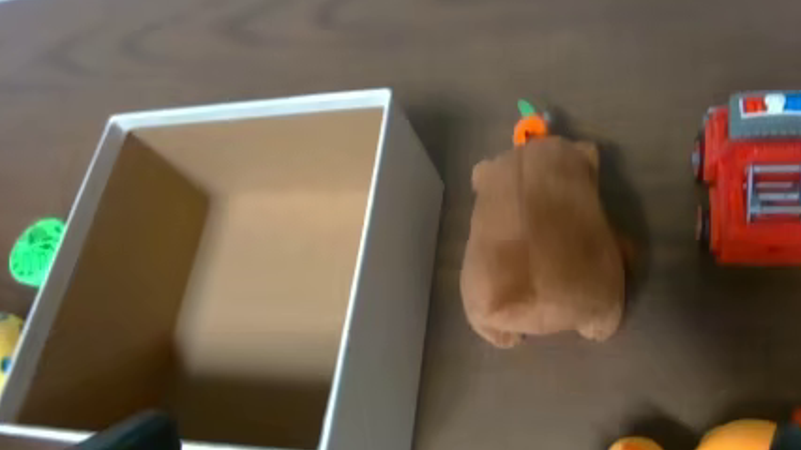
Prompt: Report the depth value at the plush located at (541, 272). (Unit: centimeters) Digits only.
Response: 28.7

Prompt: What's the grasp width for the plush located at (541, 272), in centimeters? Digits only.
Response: 7.2

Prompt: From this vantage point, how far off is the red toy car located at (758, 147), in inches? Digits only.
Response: 11.4

